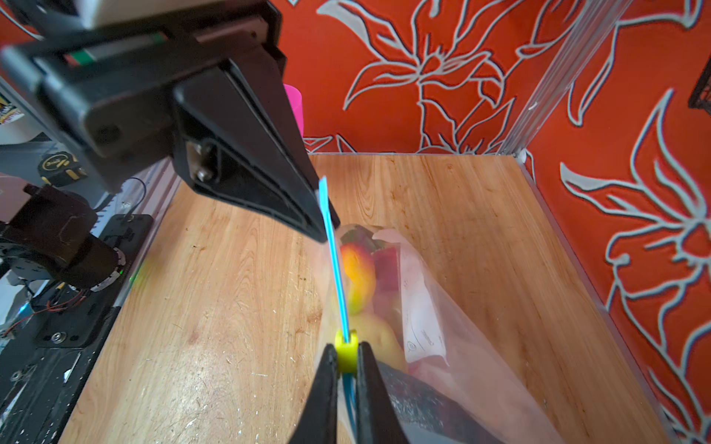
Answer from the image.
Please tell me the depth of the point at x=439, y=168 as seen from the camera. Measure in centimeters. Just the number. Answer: 53.6
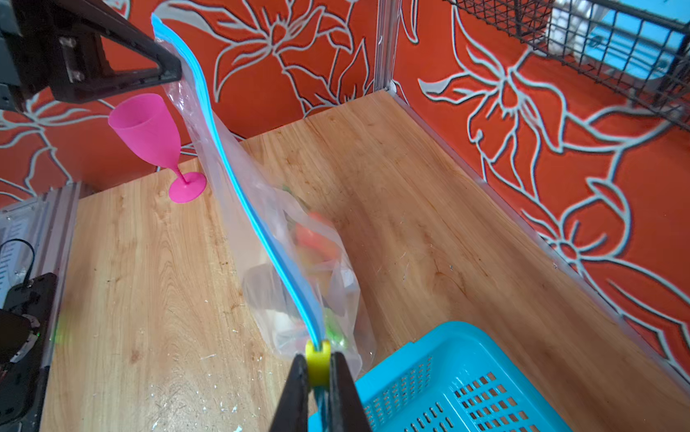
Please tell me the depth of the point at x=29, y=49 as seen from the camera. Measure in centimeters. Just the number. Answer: 15.4
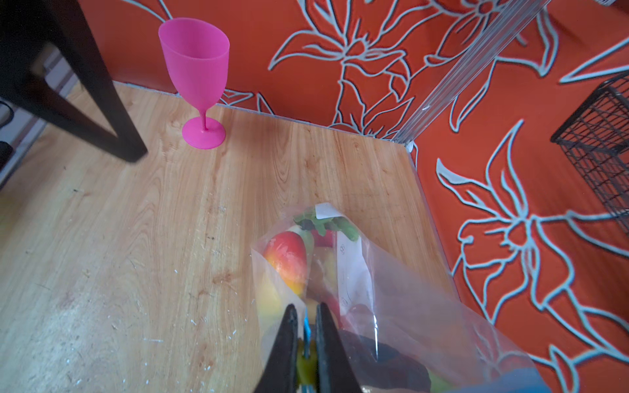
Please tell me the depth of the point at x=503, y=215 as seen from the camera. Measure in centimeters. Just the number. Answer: 39.3
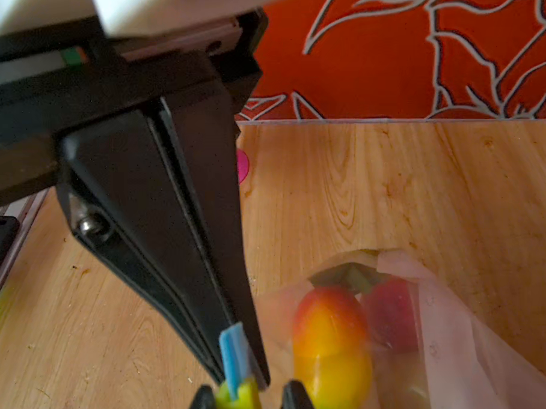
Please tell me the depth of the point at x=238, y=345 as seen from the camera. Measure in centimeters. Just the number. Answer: 9.9
